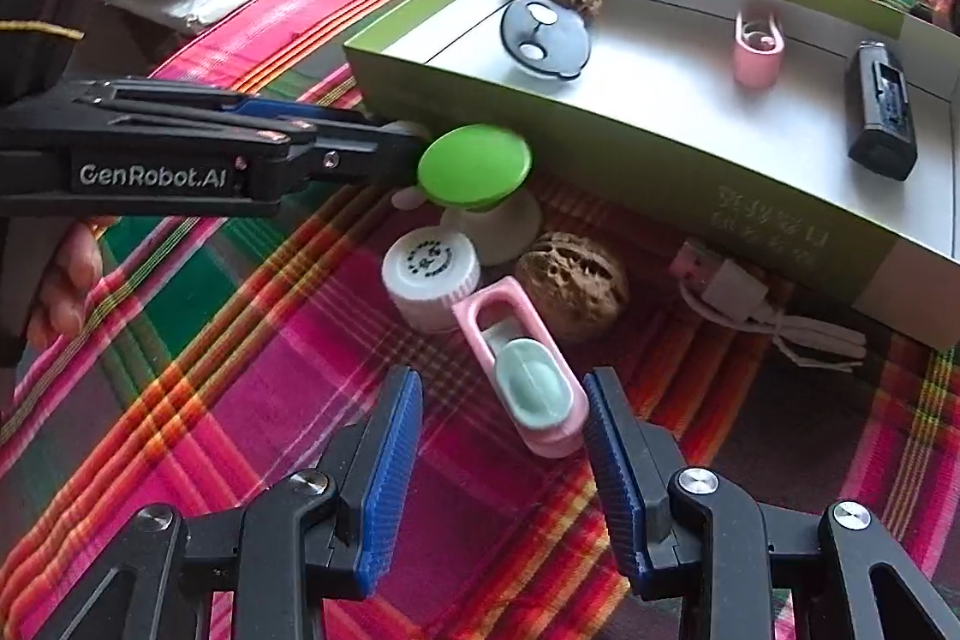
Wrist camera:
### With scissors working down from the picture's top, which of the pink clip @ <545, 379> or the white bottle cap @ <431, 267> do they reach first?
The white bottle cap

### Which of the white bottle cap @ <431, 267> or the pink clip sits with a smaller gap to the image's lower border?
The pink clip

